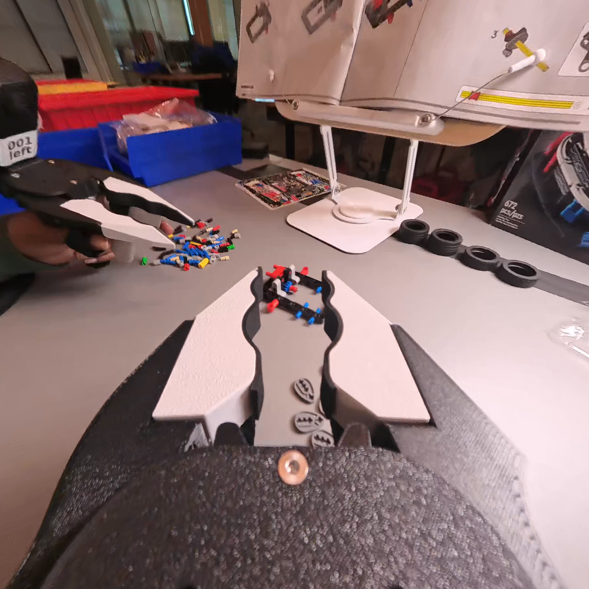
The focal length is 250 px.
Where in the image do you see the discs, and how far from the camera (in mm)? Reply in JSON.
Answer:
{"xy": [305, 390], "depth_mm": 214}

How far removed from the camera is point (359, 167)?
2345mm

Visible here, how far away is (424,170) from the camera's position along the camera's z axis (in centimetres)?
189.6

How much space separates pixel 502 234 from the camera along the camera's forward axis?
0.405 meters

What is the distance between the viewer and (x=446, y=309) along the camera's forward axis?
0.933 ft

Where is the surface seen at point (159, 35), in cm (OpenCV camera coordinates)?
(-190.9, -367.2, 349.8)

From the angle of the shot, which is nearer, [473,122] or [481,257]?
[473,122]

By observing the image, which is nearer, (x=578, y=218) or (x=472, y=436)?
(x=472, y=436)

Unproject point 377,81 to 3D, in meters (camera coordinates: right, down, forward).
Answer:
(0.095, -0.245, 0.284)

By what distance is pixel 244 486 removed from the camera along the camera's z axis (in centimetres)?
4.7

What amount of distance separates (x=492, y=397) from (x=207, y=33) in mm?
5175

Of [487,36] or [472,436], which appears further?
[487,36]

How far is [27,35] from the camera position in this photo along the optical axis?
4966mm

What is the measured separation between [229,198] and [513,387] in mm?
531

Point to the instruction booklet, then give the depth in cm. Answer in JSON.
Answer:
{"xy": [414, 48], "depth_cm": 25.4}

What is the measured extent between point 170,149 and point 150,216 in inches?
14.20

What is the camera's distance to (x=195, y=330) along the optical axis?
8.9 centimetres

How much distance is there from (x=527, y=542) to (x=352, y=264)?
31.9 centimetres

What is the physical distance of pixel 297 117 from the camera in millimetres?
389
